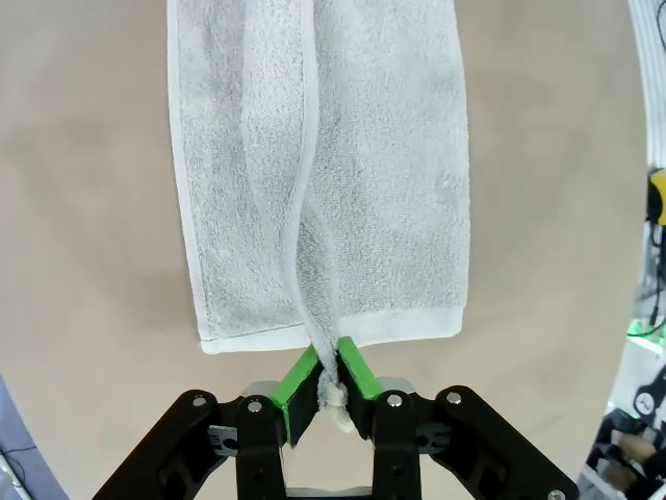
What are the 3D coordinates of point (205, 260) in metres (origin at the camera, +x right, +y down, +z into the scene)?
(-0.074, 0.002, 0.216)

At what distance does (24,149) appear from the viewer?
0.566ft

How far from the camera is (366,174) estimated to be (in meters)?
0.222

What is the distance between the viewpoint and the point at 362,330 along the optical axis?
249 millimetres

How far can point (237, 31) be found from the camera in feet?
0.607

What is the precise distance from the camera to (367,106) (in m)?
0.212

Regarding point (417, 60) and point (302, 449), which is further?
point (302, 449)

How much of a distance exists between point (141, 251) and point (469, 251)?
0.214 meters

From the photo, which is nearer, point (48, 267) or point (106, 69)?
point (106, 69)

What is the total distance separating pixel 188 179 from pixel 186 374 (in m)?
0.126

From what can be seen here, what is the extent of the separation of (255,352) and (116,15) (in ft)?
0.760

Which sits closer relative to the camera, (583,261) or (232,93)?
(232,93)

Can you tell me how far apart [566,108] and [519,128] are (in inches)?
2.21

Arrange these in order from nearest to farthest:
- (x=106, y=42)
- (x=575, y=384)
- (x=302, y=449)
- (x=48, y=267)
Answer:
(x=106, y=42) → (x=48, y=267) → (x=302, y=449) → (x=575, y=384)

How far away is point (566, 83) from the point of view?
0.235 m

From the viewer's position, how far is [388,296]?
24.6cm

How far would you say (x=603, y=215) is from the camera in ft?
0.894

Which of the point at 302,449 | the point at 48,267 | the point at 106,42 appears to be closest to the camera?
the point at 106,42

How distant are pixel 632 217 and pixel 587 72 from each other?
14.7 cm

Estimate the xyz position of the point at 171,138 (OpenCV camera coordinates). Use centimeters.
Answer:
(-9.0, -6.8, 19.4)

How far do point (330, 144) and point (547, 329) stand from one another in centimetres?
24.1

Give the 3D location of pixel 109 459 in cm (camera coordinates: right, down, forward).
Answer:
(-17.8, 16.2, 23.7)

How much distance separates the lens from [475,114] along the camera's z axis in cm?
22.6
